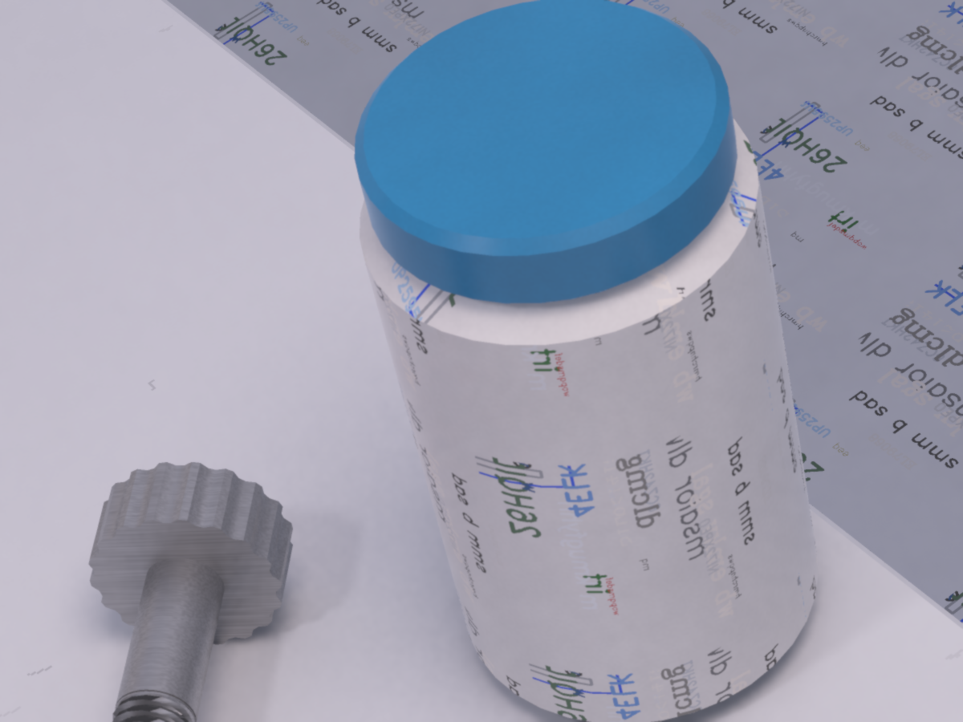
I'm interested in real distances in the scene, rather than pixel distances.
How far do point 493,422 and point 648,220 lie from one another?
0.050m

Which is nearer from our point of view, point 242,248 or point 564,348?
point 564,348

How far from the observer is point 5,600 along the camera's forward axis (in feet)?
2.179

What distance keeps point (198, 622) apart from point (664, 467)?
0.109 m

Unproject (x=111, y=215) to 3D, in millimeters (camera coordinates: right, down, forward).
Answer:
(-85, -33, 742)

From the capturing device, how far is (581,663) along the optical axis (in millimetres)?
596

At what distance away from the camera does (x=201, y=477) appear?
62.7 centimetres

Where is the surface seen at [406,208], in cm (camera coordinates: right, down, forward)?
(-1.2, -2.5, 53.3)

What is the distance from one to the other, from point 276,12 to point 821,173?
43.2 centimetres

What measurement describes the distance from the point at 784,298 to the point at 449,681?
135.8 cm

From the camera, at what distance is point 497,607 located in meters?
0.596

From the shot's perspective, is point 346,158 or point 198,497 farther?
point 346,158

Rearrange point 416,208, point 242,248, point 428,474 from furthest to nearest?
1. point 242,248
2. point 428,474
3. point 416,208

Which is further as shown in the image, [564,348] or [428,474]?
[428,474]

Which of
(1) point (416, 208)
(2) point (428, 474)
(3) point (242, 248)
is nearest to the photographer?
(1) point (416, 208)

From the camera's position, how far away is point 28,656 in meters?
0.652

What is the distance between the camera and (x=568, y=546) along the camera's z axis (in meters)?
0.571

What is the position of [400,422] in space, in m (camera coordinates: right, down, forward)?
(-0.017, 0.013, 0.680)

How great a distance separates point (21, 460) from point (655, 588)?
17.3 cm

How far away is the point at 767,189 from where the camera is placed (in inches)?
80.30

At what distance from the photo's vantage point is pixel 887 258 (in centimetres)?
197.8

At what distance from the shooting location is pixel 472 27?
0.563 metres

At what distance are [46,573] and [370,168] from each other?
16.3 cm
